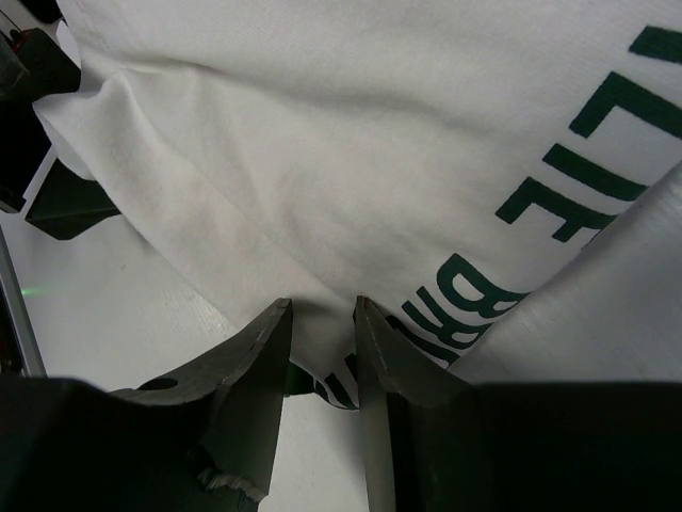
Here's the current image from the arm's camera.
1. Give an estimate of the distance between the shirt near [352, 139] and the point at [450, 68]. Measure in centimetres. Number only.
3.4
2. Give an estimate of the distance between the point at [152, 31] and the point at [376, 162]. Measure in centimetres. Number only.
10.5
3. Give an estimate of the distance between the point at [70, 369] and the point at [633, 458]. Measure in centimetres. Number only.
43.1
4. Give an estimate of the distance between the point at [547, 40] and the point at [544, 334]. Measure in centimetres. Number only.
7.8
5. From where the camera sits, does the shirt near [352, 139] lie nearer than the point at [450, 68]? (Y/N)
N
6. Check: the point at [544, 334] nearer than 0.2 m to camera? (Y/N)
Y
